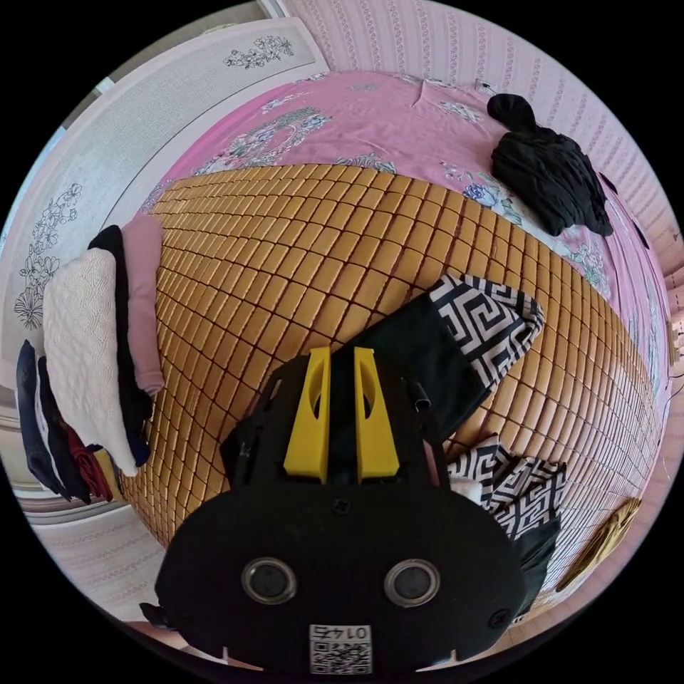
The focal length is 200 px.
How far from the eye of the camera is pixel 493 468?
150mm

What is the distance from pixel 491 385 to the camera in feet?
0.515

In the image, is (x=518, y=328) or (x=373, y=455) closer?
(x=373, y=455)

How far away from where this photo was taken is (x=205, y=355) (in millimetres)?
224

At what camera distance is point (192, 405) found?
22.0 centimetres

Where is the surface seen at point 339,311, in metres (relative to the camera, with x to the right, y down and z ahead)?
(0.000, -0.039, 0.201)

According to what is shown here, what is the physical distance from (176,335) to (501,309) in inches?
16.12

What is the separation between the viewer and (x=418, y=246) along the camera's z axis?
7.73 inches

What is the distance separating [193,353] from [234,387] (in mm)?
87

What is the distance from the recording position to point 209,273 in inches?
9.54

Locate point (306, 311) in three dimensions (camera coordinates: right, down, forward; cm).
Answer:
(-3.5, -4.0, 20.7)

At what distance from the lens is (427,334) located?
0.174m

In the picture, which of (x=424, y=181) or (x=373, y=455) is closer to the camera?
(x=373, y=455)

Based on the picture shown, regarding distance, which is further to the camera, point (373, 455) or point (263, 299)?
point (263, 299)

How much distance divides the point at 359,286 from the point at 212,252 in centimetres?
23.4

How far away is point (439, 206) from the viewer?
19.9 centimetres

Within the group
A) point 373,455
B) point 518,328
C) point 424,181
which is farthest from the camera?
point 424,181

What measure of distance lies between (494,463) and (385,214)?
306 millimetres

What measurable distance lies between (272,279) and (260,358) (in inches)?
3.63

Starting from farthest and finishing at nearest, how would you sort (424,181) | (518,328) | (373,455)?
(424,181)
(518,328)
(373,455)

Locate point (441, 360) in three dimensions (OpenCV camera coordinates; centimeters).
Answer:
(9.3, 1.0, 16.9)

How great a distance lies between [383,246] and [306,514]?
0.763 feet

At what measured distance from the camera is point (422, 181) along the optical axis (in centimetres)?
20.8
